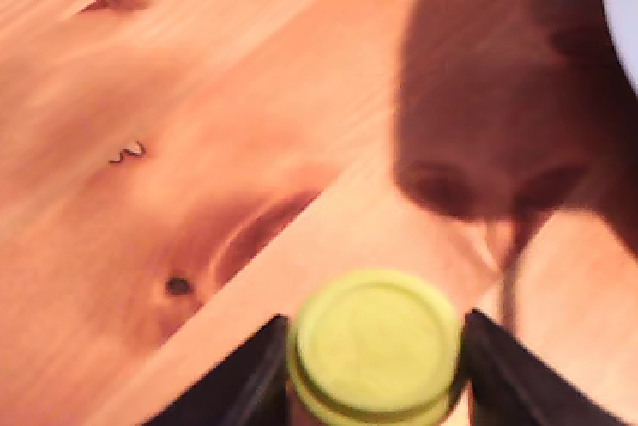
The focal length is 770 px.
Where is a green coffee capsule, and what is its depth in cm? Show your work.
Pixel: (373, 366)
Endpoints: (311, 413), (457, 311)
Span in pixels = √((457 - 311)² + (413 - 311)²) = 178 px
Real span ≈ 2.9 cm
Depth = focal length · real span / span in pixels = 770 · 2.9 / 178 = 12.5 cm
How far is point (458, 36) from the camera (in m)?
0.228
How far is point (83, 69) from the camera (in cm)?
21.5
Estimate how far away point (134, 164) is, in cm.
19.9
